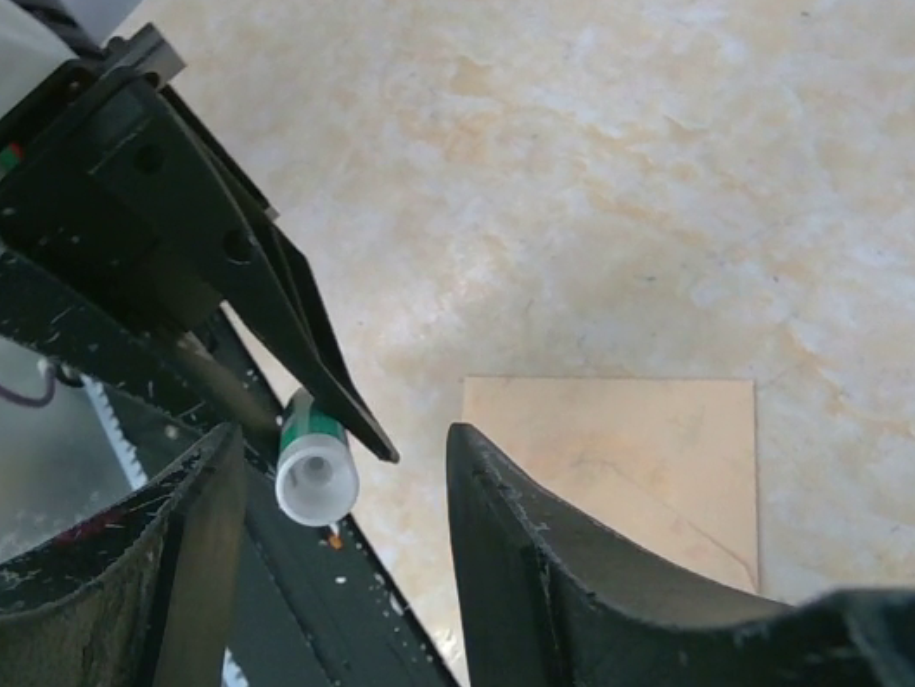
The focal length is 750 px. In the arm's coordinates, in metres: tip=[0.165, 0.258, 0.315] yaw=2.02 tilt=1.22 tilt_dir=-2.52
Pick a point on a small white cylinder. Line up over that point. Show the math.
Small white cylinder: pixel (317, 487)
Where the gripper would land: (585, 528)
Gap right in the image: about -0.020 m
Gap up in the image: about -0.006 m (as if seen from straight overhead; perspective puts the point's pixel above the landing spot)
Image right, in the arm's axes = (cos(yaw), sin(yaw)) = (cos(2.02), sin(2.02)) = (-0.434, 0.901)
Image up, in the arm's axes = (-sin(yaw), cos(yaw)) = (-0.901, -0.434)
Move = gap right * image right + gap up * image up = -0.020 * (-0.434, 0.901) + (-0.006) * (-0.901, -0.434) = (0.014, -0.015) m
Goal = tip + move = (0.165, 0.258) + (0.014, -0.015) = (0.179, 0.243) m
Length of the move = sqrt(0.014^2 + (-0.015)^2) = 0.021 m
Lined up already (within 0.02 m)? 0.021 >= 0.02, so no
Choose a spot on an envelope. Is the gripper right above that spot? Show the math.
Envelope: pixel (637, 447)
Where the gripper would land: (585, 528)
Gap right in the image: about 0.032 m
Gap up in the image: about 0.042 m
Image right, in the arm's axes = (cos(yaw), sin(yaw)) = (cos(2.02), sin(2.02)) = (-0.434, 0.901)
Image up, in the arm's axes = (-sin(yaw), cos(yaw)) = (-0.901, -0.434)
Move = gap right * image right + gap up * image up = 0.032 * (-0.434, 0.901) + 0.042 * (-0.901, -0.434) = (-0.052, 0.011) m
Goal = tip + move = (0.165, 0.258) + (-0.052, 0.011) = (0.113, 0.269) m
Length of the move = sqrt((-0.052)^2 + 0.011^2) = 0.053 m
Lined up (within 0.02 m)? 0.053 >= 0.02, so no
